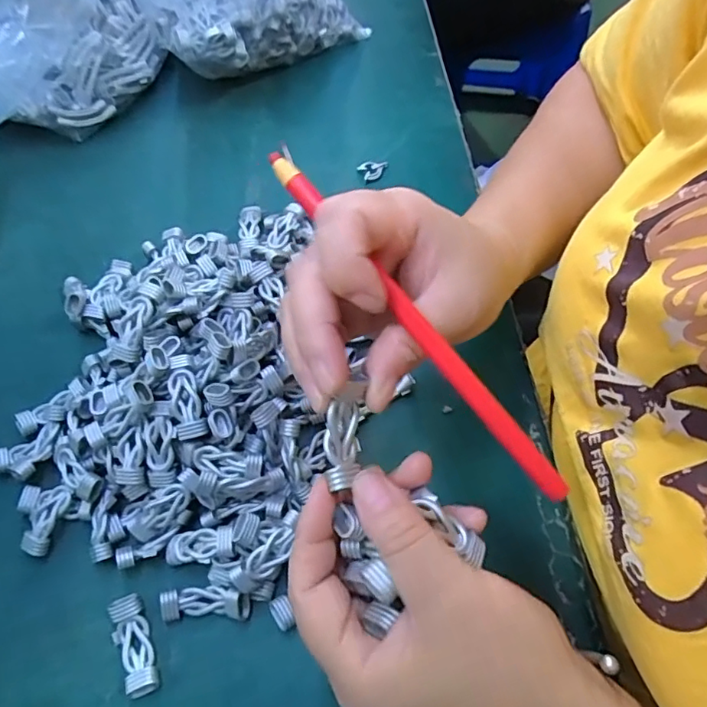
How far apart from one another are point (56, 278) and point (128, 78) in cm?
19.3

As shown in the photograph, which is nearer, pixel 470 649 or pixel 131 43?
pixel 470 649

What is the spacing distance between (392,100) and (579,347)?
12.43 inches

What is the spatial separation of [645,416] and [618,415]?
1.2 cm

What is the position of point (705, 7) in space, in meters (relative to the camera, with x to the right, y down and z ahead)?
(0.130, -0.128, 0.198)

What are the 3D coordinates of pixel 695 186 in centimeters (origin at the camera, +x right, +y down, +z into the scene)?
(11.8, -5.8, 18.5)

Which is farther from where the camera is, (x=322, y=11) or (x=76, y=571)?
(x=322, y=11)

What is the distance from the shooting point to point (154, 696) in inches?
10.27

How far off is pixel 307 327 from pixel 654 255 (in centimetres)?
13.1

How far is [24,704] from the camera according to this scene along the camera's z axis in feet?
0.850

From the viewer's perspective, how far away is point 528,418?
12.69 inches

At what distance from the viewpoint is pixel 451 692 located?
17.4 cm

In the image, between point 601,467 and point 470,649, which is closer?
point 470,649

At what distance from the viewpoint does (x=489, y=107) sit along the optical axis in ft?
4.512

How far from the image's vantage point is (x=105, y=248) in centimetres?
39.2

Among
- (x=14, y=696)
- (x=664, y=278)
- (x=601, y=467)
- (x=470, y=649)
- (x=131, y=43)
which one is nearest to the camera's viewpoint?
(x=470, y=649)

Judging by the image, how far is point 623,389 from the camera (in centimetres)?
21.4

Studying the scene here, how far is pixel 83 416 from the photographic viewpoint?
0.313m

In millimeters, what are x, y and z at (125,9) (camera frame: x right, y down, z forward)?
(-197, -297, 462)

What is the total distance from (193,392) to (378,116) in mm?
294

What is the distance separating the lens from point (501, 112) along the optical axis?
137.6 cm

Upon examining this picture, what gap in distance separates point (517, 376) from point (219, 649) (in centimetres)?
22.6

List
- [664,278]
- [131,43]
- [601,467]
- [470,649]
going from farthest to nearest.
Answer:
[131,43] → [601,467] → [664,278] → [470,649]
